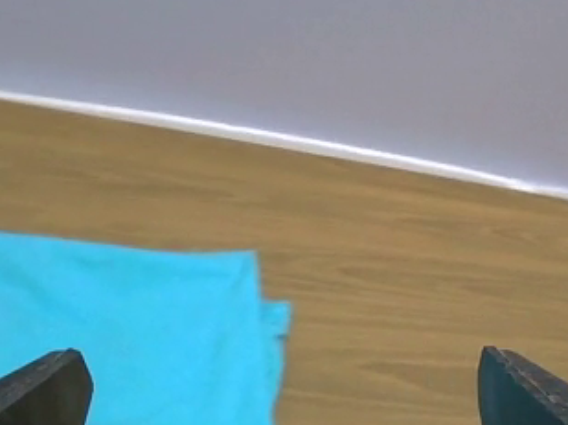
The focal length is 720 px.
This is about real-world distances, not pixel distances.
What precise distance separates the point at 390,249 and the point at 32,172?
0.300 m

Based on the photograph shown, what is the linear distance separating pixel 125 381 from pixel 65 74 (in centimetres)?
32.3

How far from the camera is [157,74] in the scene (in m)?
0.665

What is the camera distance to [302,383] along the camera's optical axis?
50.7cm

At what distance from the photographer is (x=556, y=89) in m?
0.685

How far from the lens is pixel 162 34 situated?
636mm

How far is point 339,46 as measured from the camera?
64.8cm

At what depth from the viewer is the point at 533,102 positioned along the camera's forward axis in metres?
0.695

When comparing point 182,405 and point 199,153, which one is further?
point 199,153

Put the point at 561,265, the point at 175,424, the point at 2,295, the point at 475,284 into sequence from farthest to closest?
the point at 561,265
the point at 475,284
the point at 2,295
the point at 175,424

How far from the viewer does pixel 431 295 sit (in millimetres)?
600

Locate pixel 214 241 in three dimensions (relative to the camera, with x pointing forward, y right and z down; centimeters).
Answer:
(57.5, -5.5, 2.4)

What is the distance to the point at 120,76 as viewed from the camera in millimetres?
666

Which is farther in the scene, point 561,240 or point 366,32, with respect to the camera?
point 561,240

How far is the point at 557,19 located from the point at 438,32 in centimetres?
10.4

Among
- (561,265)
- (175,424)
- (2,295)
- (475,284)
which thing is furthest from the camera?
(561,265)

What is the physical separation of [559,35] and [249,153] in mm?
295

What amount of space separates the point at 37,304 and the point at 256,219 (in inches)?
7.56

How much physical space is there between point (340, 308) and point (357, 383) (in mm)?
68

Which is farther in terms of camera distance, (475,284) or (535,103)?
(535,103)

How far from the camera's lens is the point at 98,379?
45.4cm

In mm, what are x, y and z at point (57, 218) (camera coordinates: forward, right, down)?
(552, -171, 5)

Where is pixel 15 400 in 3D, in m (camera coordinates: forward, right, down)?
(0.112, -0.042, 0.030)
